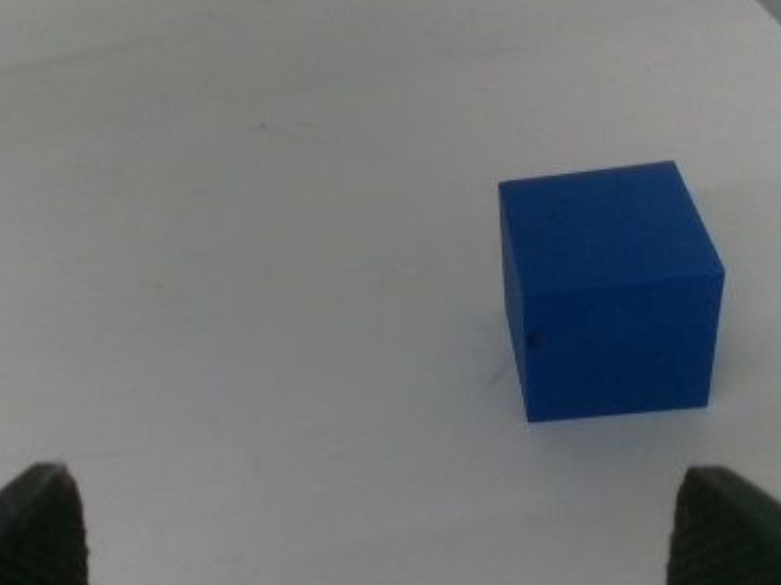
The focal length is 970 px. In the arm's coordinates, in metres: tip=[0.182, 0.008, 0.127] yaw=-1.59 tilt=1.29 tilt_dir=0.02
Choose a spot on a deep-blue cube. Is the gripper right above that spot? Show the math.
Deep-blue cube: pixel (612, 260)
Where the gripper would land: below the picture
Gap right in the picture ~ 0.058 m
Gap up in the picture ~ 0.126 m
Picture right, in the arm's axes = (cos(yaw), sin(yaw)) = (cos(-1.59), sin(-1.59)) = (-0.019, -1.000)
Picture up, in the arm's axes = (-sin(yaw), cos(yaw)) = (1.000, -0.019)
Move = gap right * picture right + gap up * picture up = 0.058 * (-0.019, -1.000) + 0.126 * (1.000, -0.019) = (0.125, -0.060) m
Target = tip + move = (0.182, 0.008) + (0.125, -0.060) = (0.307, -0.052) m
Distance to move = sqrt(0.125**2 + (-0.060)**2) = 0.139 m
Lined up (within 0.02 m)? 0.139 >= 0.02, so no
